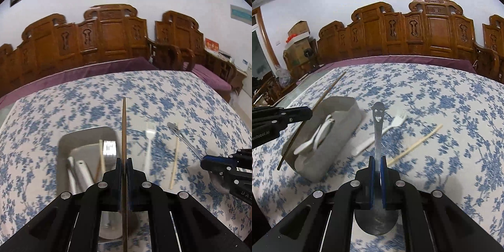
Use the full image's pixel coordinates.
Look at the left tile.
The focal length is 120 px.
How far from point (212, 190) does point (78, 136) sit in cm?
32.6

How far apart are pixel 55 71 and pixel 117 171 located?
1250mm

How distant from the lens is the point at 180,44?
3.395 ft

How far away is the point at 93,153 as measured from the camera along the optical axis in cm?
25.4

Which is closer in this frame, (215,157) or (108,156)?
(215,157)

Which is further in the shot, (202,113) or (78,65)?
(78,65)

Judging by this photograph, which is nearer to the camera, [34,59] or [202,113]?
[202,113]

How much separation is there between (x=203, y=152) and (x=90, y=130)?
27.6 cm

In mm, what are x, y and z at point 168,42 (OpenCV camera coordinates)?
(469, -928, 1016)

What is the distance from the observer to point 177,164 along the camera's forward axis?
23.7 centimetres

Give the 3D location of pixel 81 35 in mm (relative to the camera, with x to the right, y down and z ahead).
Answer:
(-410, -867, 838)

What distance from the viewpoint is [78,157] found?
9.75 inches

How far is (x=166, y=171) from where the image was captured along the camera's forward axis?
227mm

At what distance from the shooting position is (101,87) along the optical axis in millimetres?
449

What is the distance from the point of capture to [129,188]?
0.077m

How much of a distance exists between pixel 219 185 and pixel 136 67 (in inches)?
38.08

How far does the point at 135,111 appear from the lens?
35.1cm
